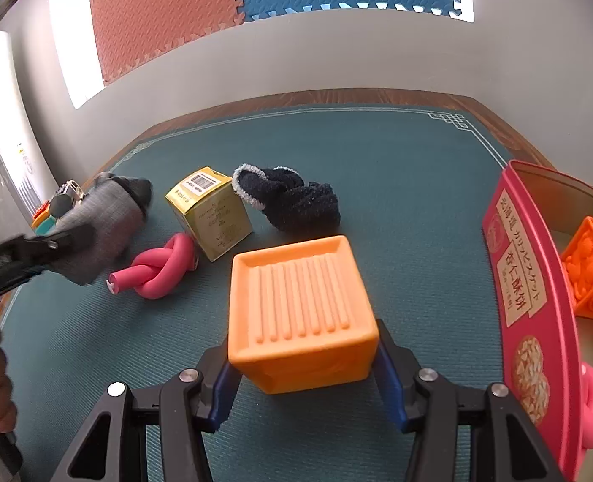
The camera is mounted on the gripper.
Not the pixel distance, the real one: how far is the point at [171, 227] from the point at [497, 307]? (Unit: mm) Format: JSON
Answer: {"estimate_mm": 288}
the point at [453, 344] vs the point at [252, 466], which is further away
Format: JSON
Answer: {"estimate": "point at [453, 344]"}
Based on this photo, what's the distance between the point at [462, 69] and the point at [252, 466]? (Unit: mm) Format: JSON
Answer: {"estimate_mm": 798}
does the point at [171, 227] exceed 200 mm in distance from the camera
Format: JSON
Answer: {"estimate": true}
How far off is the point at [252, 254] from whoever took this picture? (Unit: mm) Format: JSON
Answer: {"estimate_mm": 119}
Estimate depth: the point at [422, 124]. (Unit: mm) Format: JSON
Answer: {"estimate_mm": 341}
